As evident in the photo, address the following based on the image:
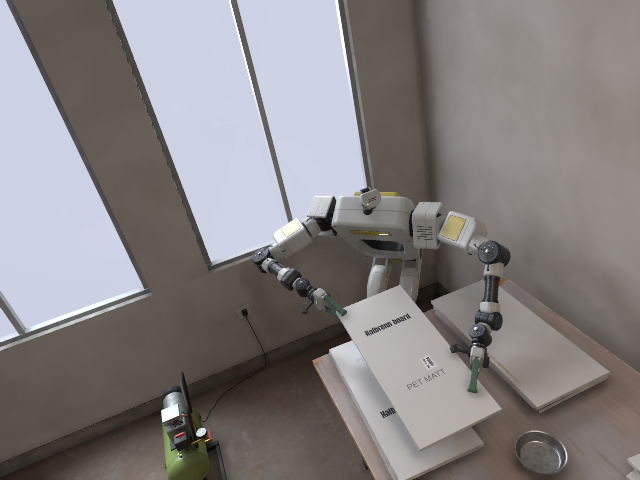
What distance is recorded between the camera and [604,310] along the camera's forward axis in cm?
207.0

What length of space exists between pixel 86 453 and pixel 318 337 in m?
1.643

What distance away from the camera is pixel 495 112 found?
7.521 feet

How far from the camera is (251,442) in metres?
2.796

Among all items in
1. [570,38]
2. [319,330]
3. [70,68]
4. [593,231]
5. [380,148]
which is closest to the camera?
[570,38]

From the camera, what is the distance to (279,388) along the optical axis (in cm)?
311.0

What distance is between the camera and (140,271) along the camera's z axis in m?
2.744

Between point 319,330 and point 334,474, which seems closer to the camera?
point 334,474

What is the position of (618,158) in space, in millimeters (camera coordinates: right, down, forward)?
(1100, -300, 1740)

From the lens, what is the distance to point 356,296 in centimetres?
335.6

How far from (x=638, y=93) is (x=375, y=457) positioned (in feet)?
5.126

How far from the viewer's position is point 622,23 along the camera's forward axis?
155.0 centimetres

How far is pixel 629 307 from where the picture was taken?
193.3cm

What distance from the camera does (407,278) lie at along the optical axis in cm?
270.7

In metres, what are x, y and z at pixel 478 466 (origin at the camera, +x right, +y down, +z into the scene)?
(0.550, 0.786, 1.638)

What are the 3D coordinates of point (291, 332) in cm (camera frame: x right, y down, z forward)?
(-19.8, 64.4, 328.5)

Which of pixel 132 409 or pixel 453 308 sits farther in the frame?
pixel 132 409

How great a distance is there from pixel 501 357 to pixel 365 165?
148.3cm

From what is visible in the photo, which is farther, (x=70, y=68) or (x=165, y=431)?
(x=165, y=431)

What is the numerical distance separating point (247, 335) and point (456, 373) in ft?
5.586

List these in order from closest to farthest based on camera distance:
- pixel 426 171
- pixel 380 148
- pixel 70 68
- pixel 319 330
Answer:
pixel 70 68, pixel 380 148, pixel 426 171, pixel 319 330

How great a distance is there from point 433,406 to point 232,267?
158.8cm

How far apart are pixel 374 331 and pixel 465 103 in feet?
4.340
